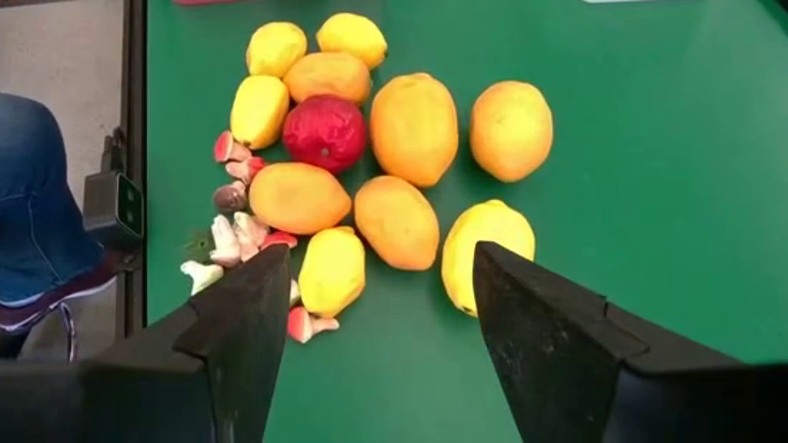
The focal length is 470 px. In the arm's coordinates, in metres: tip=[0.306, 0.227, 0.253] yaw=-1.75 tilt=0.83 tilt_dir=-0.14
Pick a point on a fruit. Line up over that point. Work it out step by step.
Fruit: at (411, 115)
Going straight down, the gripper lands at: (368, 375)
Gap right in the picture ≈ 0.038 m
Gap up in the picture ≈ 0.191 m
Picture right, in the arm's axes = (cos(yaw), sin(yaw)) = (cos(-1.75), sin(-1.75)) = (-0.178, -0.984)
Picture up, in the arm's axes = (-sin(yaw), cos(yaw)) = (0.984, -0.178)
Move = gap right · picture right + gap up · picture up = 0.038 · (-0.178, -0.984) + 0.191 · (0.984, -0.178) = (0.181, -0.071) m
New position = tip + move = (0.306, 0.227) + (0.181, -0.071) = (0.487, 0.156) m
Distance to move = √(0.181² + (-0.071)²) = 0.194 m
Lined up before the move (within 0.02 m)? 0.194 ≥ 0.02, so no
